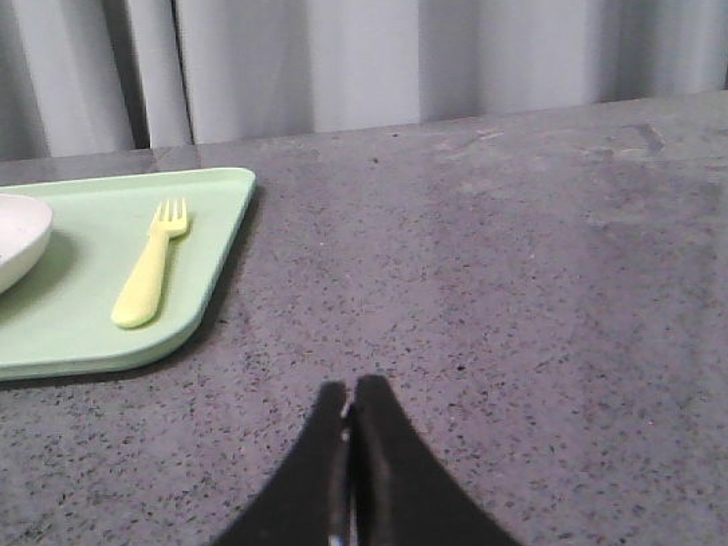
**How far off is pixel (300, 447) from whoever took this picture?**
~3.5 inches

**Pixel (372, 405) or pixel (544, 533), farther from camera?**
Pixel (544, 533)

**How far from the camera would you say pixel (243, 48) is?**
~25.3 inches

**Work out how far pixel (585, 338) is from the camera's viewpoint.**
~11.5 inches

**For this image, determine the depth of pixel (12, 479).**
~9.7 inches

**does the camera sit more than 60 inches from pixel (50, 94)
Yes or no?**
No

**Any idea how far pixel (243, 48) is from pixel (50, 94)?**
~7.8 inches

